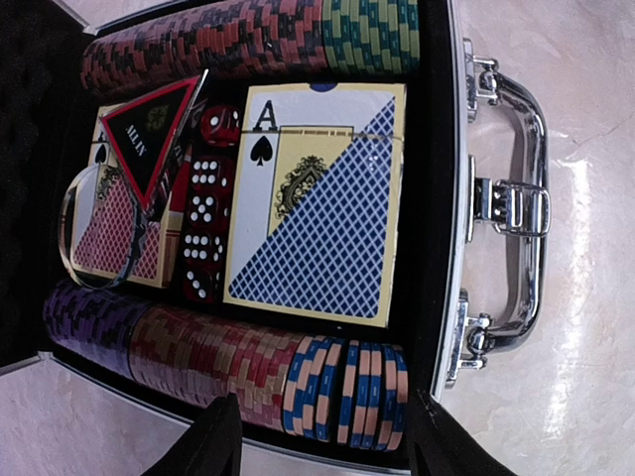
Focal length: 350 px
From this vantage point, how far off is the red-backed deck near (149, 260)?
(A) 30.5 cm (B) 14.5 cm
B
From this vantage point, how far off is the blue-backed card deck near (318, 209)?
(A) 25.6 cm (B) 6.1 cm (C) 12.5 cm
C
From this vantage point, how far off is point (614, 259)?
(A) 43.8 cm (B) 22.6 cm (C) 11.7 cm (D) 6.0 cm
C
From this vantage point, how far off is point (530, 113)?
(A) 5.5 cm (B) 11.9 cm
B
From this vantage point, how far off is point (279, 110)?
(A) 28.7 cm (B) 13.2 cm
B
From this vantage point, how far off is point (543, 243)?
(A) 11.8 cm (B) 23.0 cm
A
